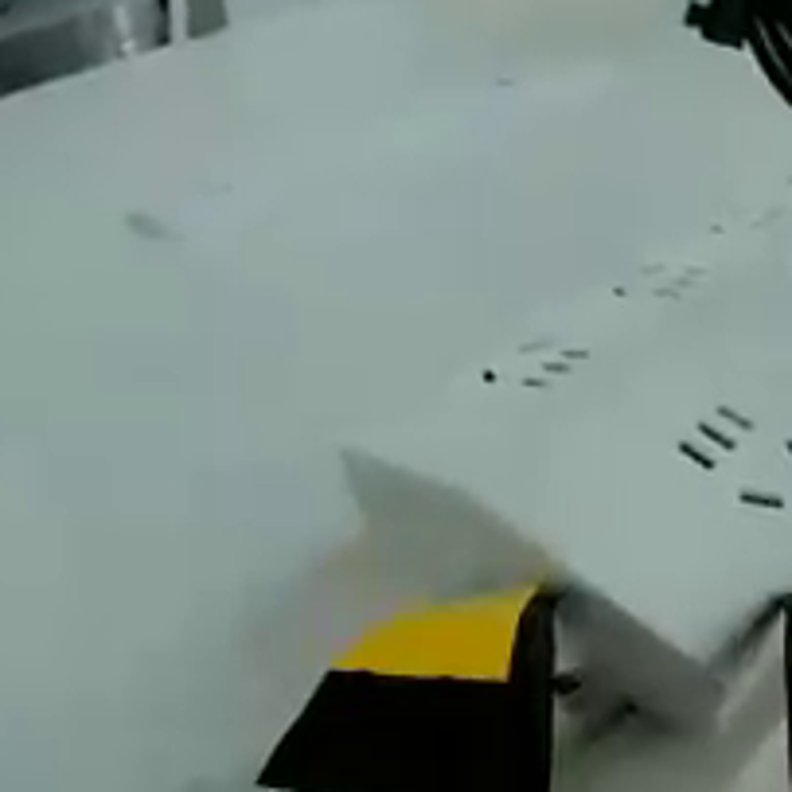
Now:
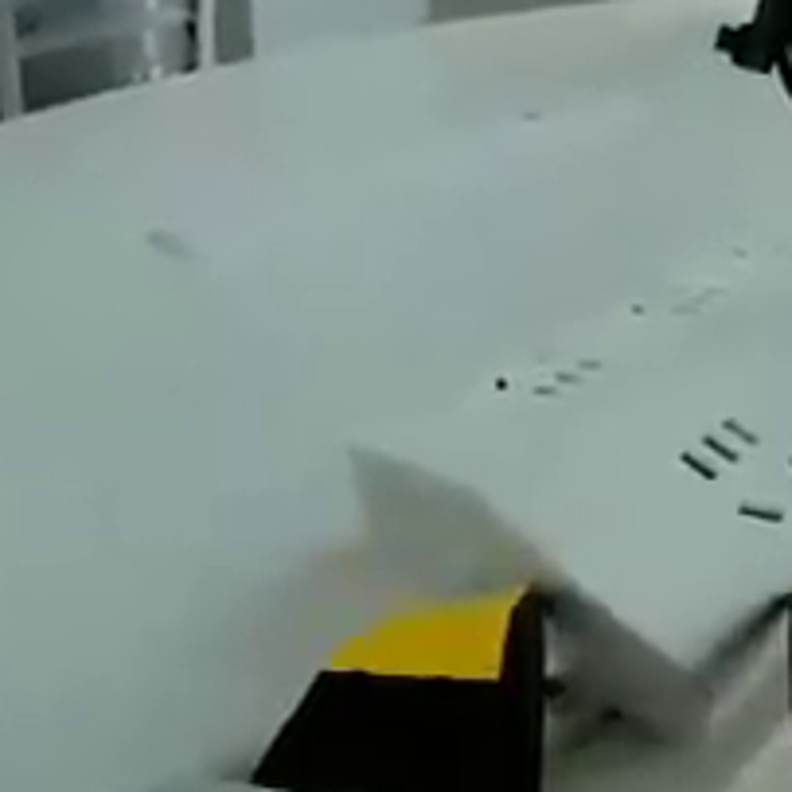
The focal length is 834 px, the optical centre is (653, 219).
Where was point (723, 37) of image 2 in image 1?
[693, 12]
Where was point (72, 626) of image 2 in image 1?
[76, 627]
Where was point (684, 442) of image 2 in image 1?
[680, 431]
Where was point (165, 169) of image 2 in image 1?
[142, 152]
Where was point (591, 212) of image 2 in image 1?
[568, 183]
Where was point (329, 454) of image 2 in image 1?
[321, 453]
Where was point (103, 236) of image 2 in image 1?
[83, 224]
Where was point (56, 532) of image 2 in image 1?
[54, 533]
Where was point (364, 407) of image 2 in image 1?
[351, 392]
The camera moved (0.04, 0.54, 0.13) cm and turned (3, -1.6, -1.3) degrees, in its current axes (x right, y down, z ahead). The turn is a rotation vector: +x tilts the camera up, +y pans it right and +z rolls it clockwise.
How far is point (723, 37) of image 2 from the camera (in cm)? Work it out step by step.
Same point in image 1: (693, 12)
Lens distortion: small
Corrected for the turn = (693, 12) rotated by (-3, 1.6, 1.3) degrees = (720, 59)
Disparity in y = 59 - 37 = 22 px
Pixels from centre = 59 - 219 = -160 px
Depth = (focal length * move down - pixels from centre * move ahead) / disparity = (834 * 0.54 - (-160) * 0.13) / 22 = (450.36 - (-20.8)) / 22 = 471.16 / 22 = 21.4 cm
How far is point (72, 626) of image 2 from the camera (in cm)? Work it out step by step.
Same point in image 1: (76, 627)
Lens distortion: too large to triangulate
Depth by eye ≈ 12.4 cm
